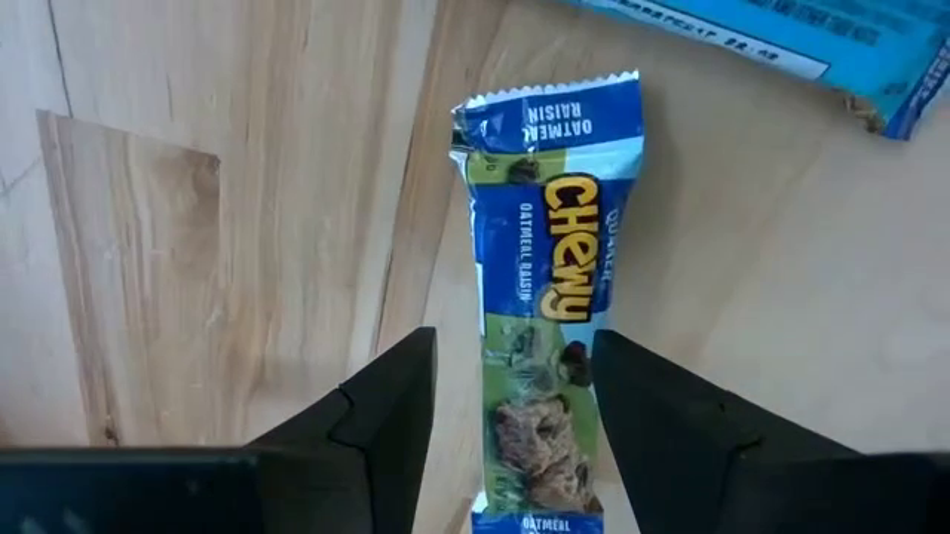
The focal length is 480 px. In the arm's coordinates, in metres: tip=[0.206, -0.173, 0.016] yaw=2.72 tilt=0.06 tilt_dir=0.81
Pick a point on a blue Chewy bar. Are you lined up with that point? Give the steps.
Blue Chewy bar: pixel (542, 303)
Spot straight below the gripper: (521, 343)
Offset right in the picture ≈ 0.004 m
Offset up in the picture ≈ 0.011 m
Picture right, in the arm's axes = (cos(yaw), sin(yaw)) = (cos(2.72), sin(2.72)) = (-0.912, 0.409)
Picture up, in the arm's axes = (-sin(yaw), cos(yaw)) = (-0.409, -0.912)
Move = offset right * picture right + offset up * picture up = 0.004 * (-0.912, 0.409) + 0.011 * (-0.409, -0.912) = (-0.008, -0.008) m
New position = tip + move = (0.206, -0.173) + (-0.008, -0.008) = (0.198, -0.181) m
Length of the move = sqrt((-0.008)^2 + (-0.008)^2) = 0.011 m
Lined up (within 0.02 m)? 0.011 < 0.02, so yes
